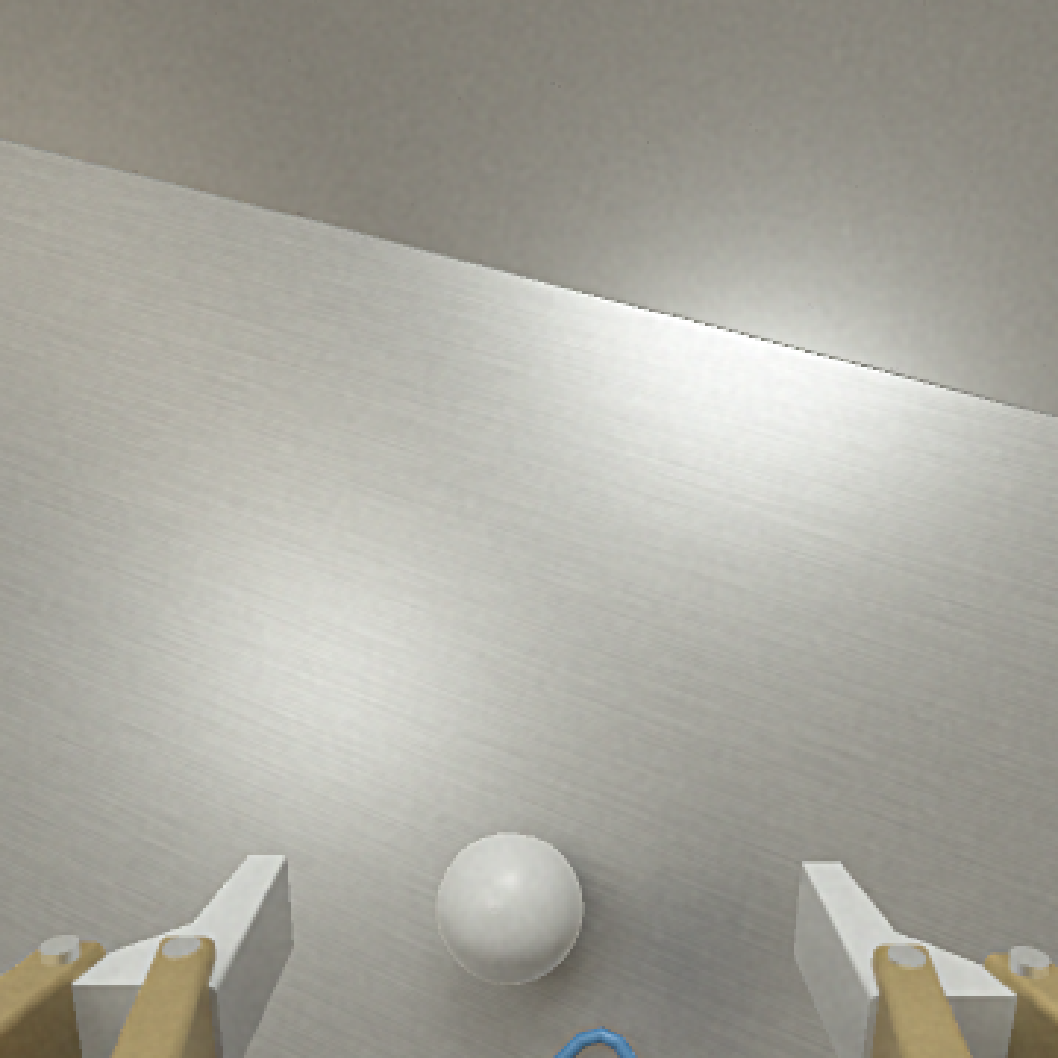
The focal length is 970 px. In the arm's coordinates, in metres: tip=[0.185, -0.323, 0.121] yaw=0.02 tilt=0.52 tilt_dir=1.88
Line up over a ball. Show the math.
Ball: at (509, 909)
Going straight down, the gripper lands at: (616, 885)
Gap right in the picture ≈ -0.023 m
Gap up in the picture ≈ -0.005 m
Picture right, in the arm's axes = (cos(yaw), sin(yaw)) = (cos(0.02), sin(0.02)) = (1.000, 0.020)
Picture up, in the arm's axes = (-sin(yaw), cos(yaw)) = (-0.020, 1.000)
Move = gap right · picture right + gap up · picture up = -0.023 · (1.000, 0.020) + (-0.005) · (-0.020, 1.000) = (-0.023, -0.005) m
Goal = tip + move = (0.185, -0.323) + (-0.023, -0.005) = (0.162, -0.328) m
Distance to move = √((-0.023)² + (-0.005)²) = 0.024 m
Lined up before moving (within 0.02 m)? 0.024 ≥ 0.02, so no
